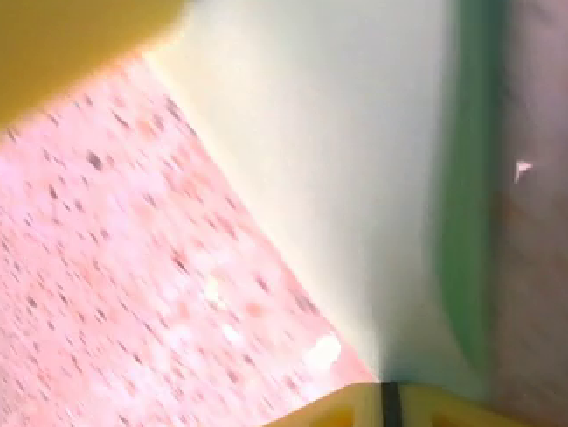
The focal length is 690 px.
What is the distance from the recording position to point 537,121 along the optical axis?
0.061 m

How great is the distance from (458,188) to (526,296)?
14mm

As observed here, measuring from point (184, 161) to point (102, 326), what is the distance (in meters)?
0.066

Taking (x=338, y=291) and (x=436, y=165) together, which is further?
(x=338, y=291)

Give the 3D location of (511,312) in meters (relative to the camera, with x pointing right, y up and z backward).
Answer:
(0.025, -0.011, -0.073)

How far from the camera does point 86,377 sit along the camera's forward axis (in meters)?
0.180

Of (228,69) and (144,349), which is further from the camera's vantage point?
(144,349)

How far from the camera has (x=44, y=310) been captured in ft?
0.589

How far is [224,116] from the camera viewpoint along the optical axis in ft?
0.309

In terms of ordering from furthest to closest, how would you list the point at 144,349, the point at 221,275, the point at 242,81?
the point at 144,349 → the point at 221,275 → the point at 242,81

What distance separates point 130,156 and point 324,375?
0.156ft

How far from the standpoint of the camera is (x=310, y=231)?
3.58 inches

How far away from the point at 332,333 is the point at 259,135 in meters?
0.030

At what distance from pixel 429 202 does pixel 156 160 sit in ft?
0.175

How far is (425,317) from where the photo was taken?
80mm

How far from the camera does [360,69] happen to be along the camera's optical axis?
0.073 m

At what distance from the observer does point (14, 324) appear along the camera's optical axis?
0.203 meters

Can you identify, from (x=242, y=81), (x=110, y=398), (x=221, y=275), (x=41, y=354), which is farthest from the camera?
(x=41, y=354)

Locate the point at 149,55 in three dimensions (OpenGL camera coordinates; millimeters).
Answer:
(-19, 23, -101)

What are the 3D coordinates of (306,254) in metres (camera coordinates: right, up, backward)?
(0.003, -0.005, -0.094)

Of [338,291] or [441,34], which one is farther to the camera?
[338,291]

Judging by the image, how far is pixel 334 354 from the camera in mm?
101
